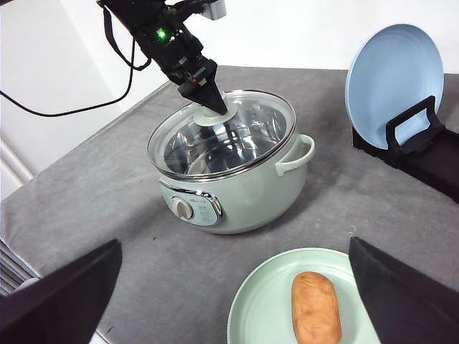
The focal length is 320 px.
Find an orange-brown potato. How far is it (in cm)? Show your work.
Location: (314, 301)
Edge pixels: (292, 310), (337, 306)
Size in the image = √((337 - 292)² + (310 - 306)²) = 45 px
Actual size ≈ 4.9 cm
Depth = focal length · actual size / size in the image = 320 · 4.9 / 45 = 34.8 cm
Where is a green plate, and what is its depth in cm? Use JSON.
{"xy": [260, 313], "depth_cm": 41.2}
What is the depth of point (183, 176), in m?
0.45
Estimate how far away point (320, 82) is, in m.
0.83
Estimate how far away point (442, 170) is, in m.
0.51
